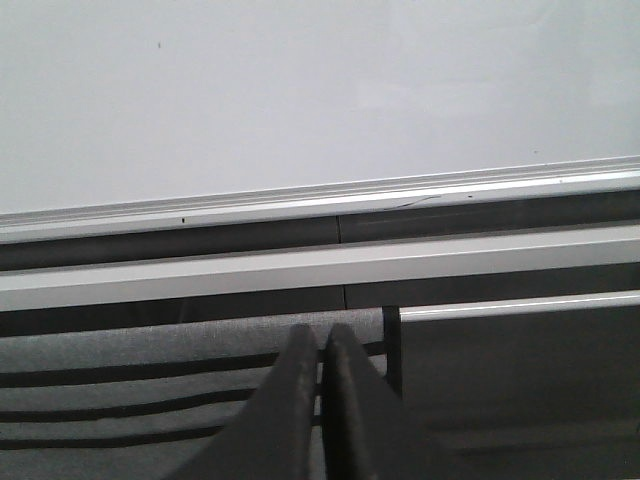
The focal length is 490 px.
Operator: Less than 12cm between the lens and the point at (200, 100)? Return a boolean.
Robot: false
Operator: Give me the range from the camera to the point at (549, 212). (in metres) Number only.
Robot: 0.296
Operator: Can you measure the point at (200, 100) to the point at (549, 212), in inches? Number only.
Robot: 8.3
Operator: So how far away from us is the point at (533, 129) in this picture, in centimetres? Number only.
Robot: 26.2
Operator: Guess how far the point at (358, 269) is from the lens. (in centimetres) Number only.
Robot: 31.4
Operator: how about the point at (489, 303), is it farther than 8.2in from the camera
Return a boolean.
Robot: true
